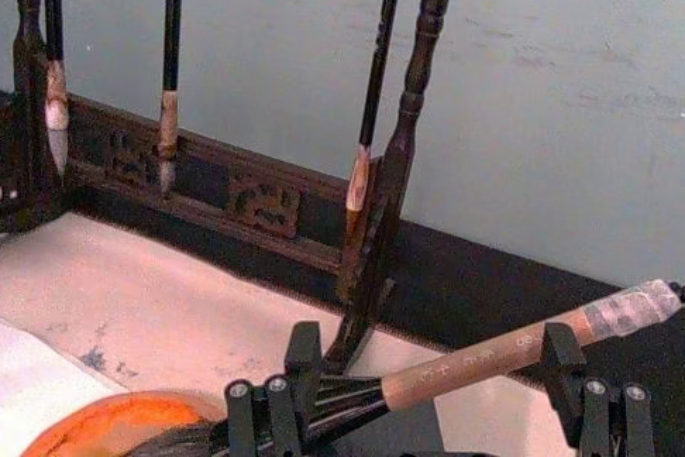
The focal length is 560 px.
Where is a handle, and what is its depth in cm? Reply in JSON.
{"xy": [618, 315], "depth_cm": 20.1}
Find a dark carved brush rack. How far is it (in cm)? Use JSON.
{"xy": [279, 206], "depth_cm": 33.5}
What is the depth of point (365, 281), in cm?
31.4
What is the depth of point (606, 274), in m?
0.478
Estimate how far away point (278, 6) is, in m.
0.487
